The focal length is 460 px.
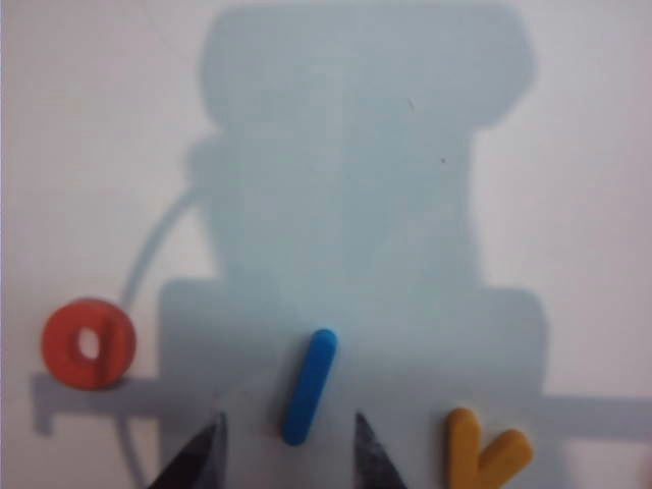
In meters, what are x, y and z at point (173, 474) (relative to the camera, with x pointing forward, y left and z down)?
(0.077, 0.026, 0.038)

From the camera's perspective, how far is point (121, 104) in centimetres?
12.0

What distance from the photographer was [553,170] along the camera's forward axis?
0.377 ft

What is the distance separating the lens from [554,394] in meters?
0.121

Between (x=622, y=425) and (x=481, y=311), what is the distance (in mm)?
48

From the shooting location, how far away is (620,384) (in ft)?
0.394

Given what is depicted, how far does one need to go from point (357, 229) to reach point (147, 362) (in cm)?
6.8

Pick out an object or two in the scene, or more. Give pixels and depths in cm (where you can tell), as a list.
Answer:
- ring [88, 343]
- blue bar [308, 385]: 12.1 cm

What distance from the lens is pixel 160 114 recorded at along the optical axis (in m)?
0.120

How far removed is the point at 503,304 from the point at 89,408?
0.383 feet

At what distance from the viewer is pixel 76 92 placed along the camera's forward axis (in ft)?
0.395

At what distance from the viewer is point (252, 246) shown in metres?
0.122

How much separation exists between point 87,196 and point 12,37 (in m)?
0.045

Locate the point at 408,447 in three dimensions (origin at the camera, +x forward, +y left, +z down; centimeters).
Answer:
(12.6, -2.1, 5.5)

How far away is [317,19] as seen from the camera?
11.5 centimetres
